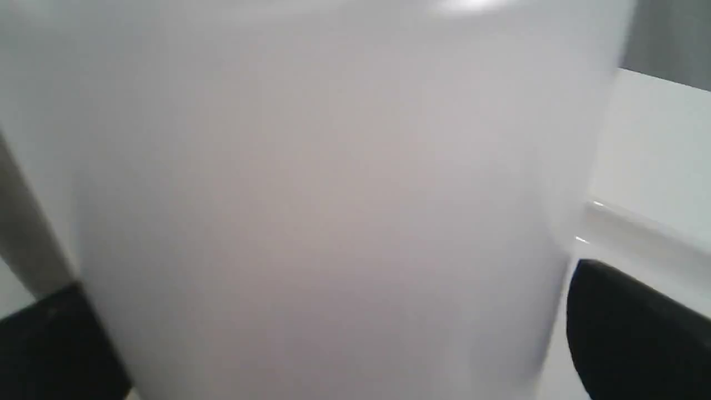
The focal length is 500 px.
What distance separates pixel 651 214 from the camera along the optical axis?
24.4 cm

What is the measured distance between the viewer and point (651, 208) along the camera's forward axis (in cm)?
24.8

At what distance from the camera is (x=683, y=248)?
8.80 inches

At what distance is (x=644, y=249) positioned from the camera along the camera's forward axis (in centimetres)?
22.3
